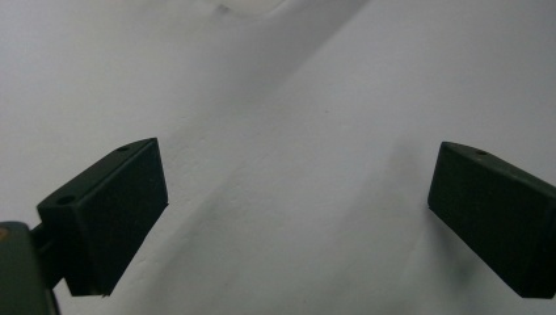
> What depth does the camera see the spot at pixel <277, 36> at in inches? A rough figure will do.
6
> Which of the spot at pixel <449, 155> and the spot at pixel <211, 240> is the camera farther from?
spot at pixel <211, 240>
> What's the depth to the spot at pixel <466, 173> in inches? A rough figure will do.
3
> Distance of the spot at pixel <171, 139> from the lens in inches? A rough figure will do.
5
> The spot at pixel <314, 58> to the spot at pixel <449, 155>, how far in inches? A rough figure will do.
3
> What is the direct line distance between the spot at pixel <1, 105> and the spot at pixel <466, 173> in inches? A rough figure will do.
9
